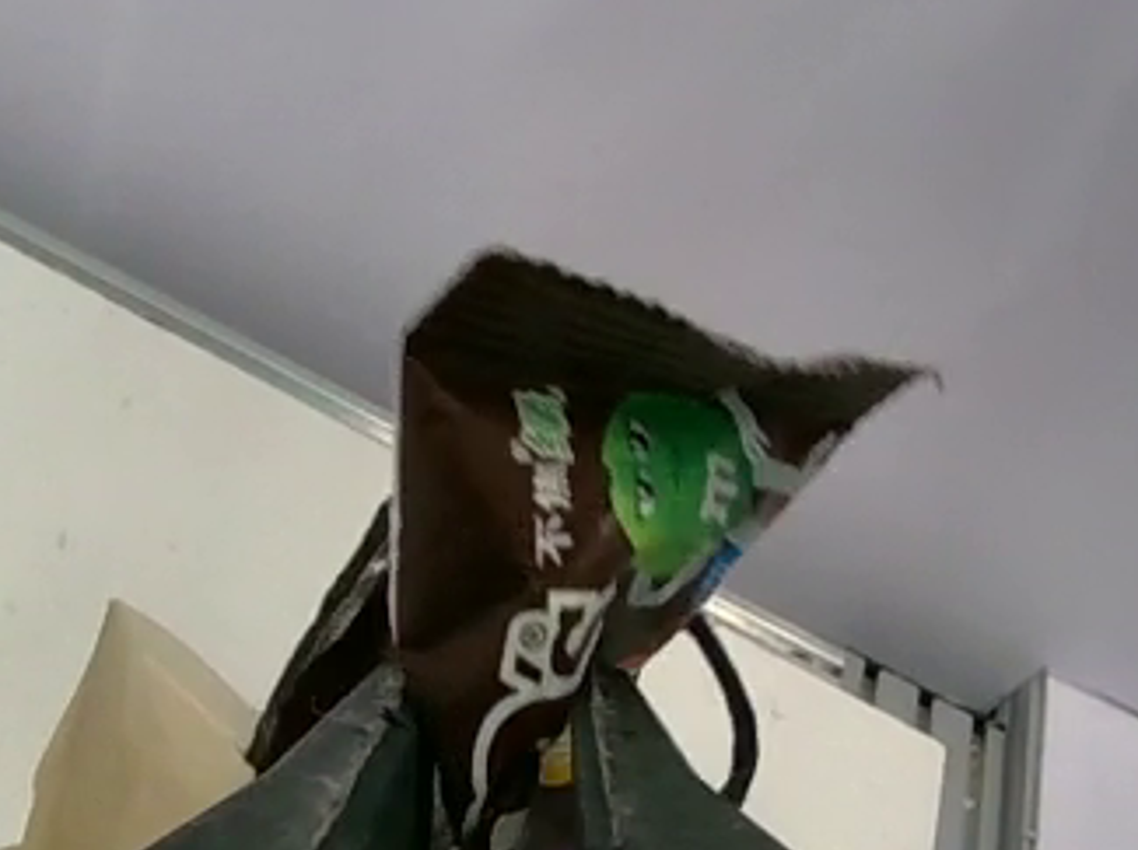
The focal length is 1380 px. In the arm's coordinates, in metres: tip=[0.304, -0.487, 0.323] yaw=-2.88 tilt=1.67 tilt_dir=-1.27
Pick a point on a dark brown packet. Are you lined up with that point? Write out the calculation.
Dark brown packet: at (569, 529)
Spot straight below the gripper: (498, 696)
Offset right in the image ≈ -0.005 m (as if seen from straight overhead; perspective puts the point's pixel right of the landing spot)
Offset up in the image ≈ -0.006 m (as if seen from straight overhead; perspective puts the point's pixel above the landing spot)
Image right, in the arm's axes = (cos(yaw), sin(yaw)) = (cos(-2.88), sin(-2.88)) = (-0.966, -0.259)
Image up, in the arm's axes = (-sin(yaw), cos(yaw)) = (0.259, -0.966)
Move = offset right × image right + offset up × image up = -0.005 × (-0.966, -0.259) + (-0.006) × (0.259, -0.966) = (0.003, 0.007) m
Target = tip + move = (0.304, -0.487) + (0.003, 0.007) = (0.307, -0.480) m
Distance to move = √(0.003² + 0.007²) = 0.008 m
Lined up (within 0.02 m)? 0.008 < 0.02, so yes
